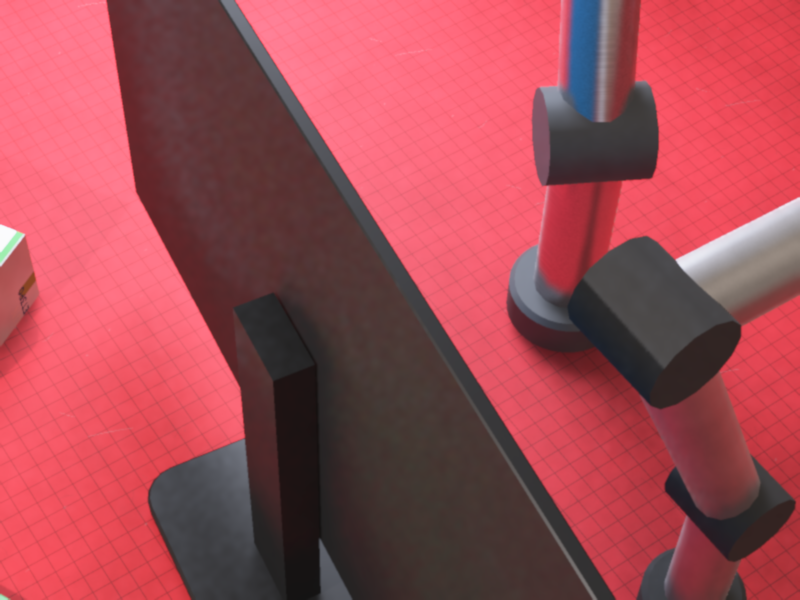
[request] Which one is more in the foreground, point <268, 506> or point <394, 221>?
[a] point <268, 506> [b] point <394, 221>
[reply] [a] point <268, 506>
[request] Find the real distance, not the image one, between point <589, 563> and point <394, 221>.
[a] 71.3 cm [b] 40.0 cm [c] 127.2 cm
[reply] [a] 71.3 cm
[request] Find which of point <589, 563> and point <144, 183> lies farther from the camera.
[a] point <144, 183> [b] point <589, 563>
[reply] [a] point <144, 183>
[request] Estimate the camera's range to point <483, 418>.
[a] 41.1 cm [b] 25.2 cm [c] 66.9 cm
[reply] [c] 66.9 cm
